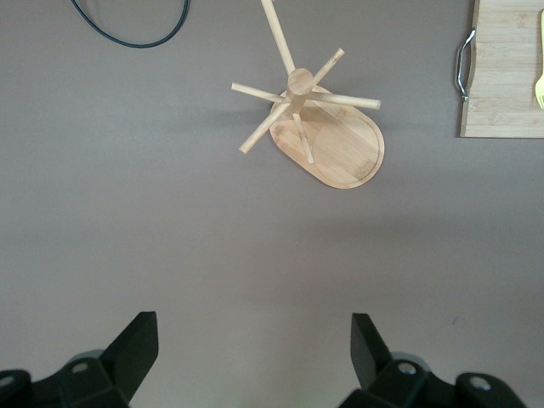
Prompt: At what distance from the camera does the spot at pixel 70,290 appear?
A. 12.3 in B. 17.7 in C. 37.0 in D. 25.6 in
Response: D

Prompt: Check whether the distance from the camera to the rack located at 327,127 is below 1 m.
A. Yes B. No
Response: A

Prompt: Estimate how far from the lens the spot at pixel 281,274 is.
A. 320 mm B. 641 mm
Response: B

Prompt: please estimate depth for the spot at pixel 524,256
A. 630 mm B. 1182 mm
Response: A

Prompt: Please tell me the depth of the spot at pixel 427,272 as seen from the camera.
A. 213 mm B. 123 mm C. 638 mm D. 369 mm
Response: C

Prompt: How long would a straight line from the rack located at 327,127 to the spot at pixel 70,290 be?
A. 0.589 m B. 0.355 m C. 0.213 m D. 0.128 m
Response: A

